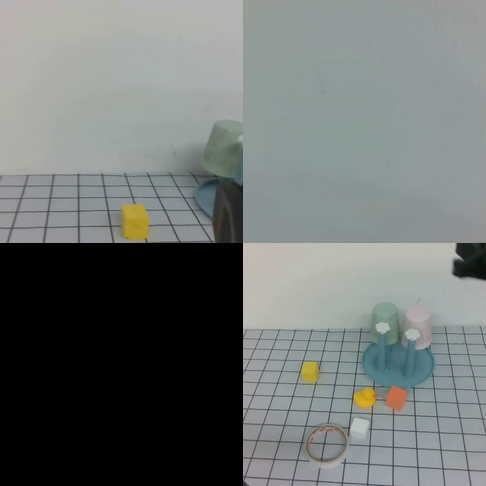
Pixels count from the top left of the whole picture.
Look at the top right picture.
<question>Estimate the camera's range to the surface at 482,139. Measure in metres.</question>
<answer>approx. 0.376m</answer>
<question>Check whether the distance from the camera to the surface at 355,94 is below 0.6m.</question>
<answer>yes</answer>
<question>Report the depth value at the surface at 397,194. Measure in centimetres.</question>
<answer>approx. 43.3cm</answer>
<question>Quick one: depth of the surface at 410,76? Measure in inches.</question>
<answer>approx. 14.7in</answer>
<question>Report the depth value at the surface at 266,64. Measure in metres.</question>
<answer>approx. 0.424m</answer>
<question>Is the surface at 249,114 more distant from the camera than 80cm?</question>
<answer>no</answer>
